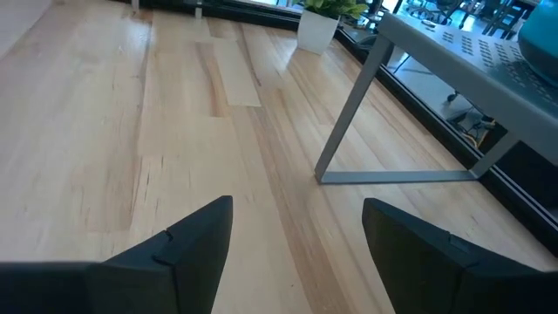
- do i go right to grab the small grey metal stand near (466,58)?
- Yes.
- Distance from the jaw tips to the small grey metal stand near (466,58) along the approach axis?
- Approximately 2.0 in.
